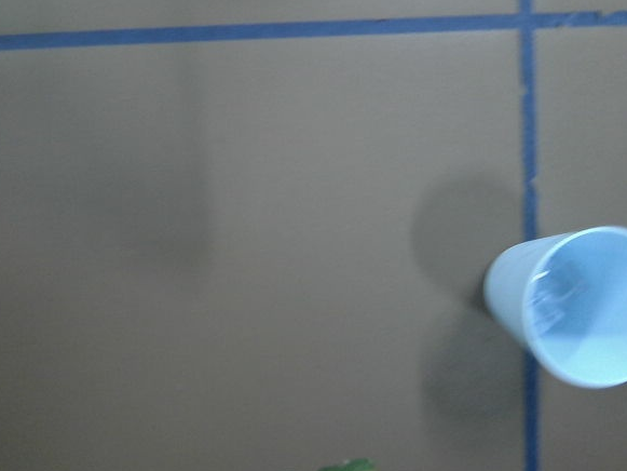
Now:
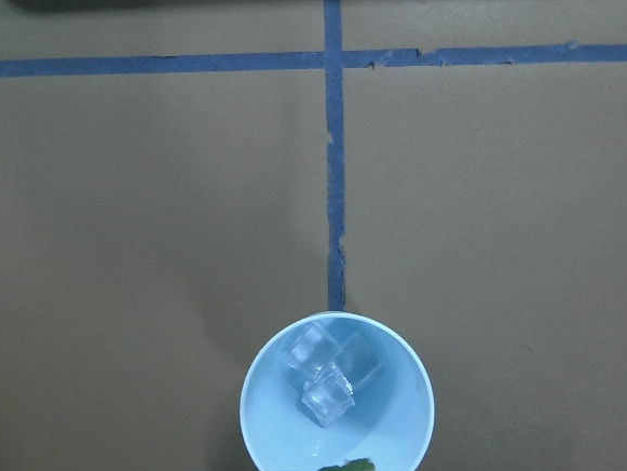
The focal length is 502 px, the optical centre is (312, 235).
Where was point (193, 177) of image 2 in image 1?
[404, 128]
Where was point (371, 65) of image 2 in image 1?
[558, 26]
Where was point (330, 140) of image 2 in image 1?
[523, 93]
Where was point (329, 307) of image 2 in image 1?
[524, 239]
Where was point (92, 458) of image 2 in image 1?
[321, 376]
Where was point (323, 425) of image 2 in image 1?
[533, 337]
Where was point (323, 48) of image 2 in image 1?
[516, 11]
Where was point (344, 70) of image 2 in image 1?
[535, 31]
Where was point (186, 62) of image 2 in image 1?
[394, 25]
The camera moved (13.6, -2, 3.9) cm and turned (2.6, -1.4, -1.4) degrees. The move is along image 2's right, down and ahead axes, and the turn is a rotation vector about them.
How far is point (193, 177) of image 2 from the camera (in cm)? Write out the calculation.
Same point in image 1: (404, 128)
Lens distortion: small
With the camera's turn undone = (404, 128) rotated by (-2.6, 1.4, 1.4) degrees = (418, 154)
Parallax in x = 418 − 193 = 225 px
Pixels from centre = 418 − 312 = 106 px
Depth = (focal length × move right − pixels from centre × move ahead) ÷ parallax = (502 × 13.6 − 106 × 3.9) ÷ 225 = (6827.2 − 413.4) ÷ 225 = 6413.8 ÷ 225 = 28.5 cm
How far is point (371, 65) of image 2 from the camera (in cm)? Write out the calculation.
Same point in image 1: (558, 26)
Lens distortion: small
With the camera's turn undone = (558, 26) rotated by (-2.6, 1.4, 1.4) degrees = (574, 56)
Parallax in x = 574 − 371 = 203 px
Pixels from centre = 574 − 312 = 262 px
Depth = (focal length × move right − pixels from centre × move ahead) ÷ parallax = (502 × 13.6 − 262 × 3.9) ÷ 203 = (6827.2 − 1021.8) ÷ 203 = 5805.4 ÷ 203 = 28.6 cm
